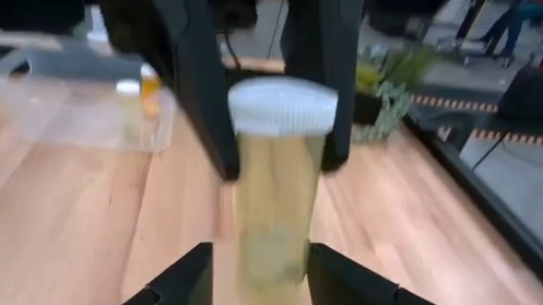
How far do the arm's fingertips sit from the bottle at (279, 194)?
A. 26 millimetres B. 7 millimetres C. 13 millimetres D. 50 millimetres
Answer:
A.
